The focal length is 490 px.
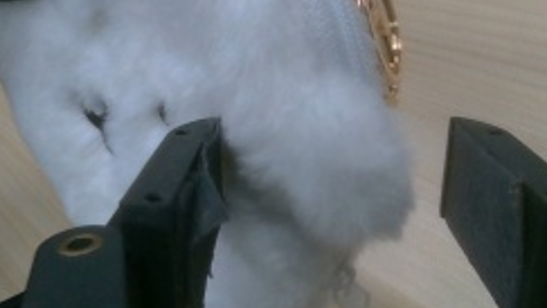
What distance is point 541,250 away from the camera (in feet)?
0.234

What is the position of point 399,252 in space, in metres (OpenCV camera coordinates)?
(0.051, 0.040, 0.200)

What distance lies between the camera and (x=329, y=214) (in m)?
0.118

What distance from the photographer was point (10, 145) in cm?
34.4

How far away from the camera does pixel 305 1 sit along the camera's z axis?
0.356 feet

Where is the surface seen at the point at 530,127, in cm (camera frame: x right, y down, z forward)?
(10.9, -1.1, 20.3)

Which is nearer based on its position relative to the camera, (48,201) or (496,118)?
(496,118)

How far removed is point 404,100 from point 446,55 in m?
0.033

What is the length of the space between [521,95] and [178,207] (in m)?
0.191

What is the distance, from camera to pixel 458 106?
222 mm

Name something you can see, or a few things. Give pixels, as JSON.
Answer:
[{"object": "gold ring", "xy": [374, 3]}]

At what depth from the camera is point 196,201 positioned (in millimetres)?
81

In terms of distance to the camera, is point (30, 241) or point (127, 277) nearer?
point (127, 277)

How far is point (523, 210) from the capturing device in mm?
74

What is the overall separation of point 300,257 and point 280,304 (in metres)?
0.015

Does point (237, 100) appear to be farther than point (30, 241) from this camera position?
No

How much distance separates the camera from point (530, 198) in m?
0.072

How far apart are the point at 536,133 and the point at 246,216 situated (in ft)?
0.463
